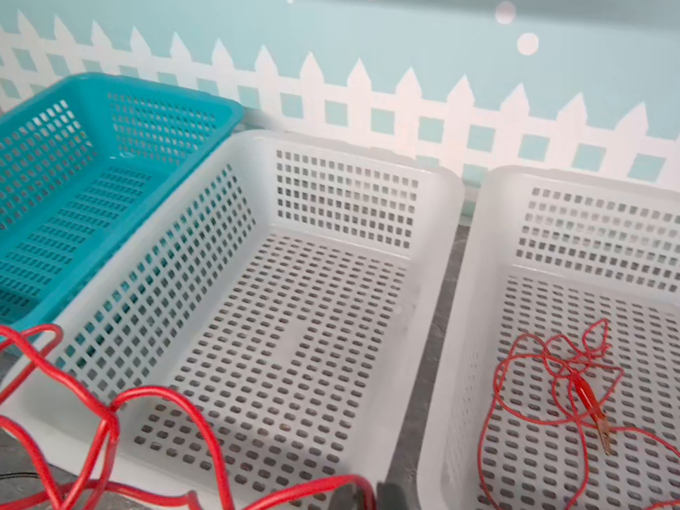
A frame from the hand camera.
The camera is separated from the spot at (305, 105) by 59.9 cm.
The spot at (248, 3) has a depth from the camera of 54.1 cm.
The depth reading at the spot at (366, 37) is 51.6 cm.
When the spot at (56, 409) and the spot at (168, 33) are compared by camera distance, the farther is the spot at (168, 33).
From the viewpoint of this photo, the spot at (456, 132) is 54.8 cm away.
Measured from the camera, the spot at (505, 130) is 52.4 cm away.
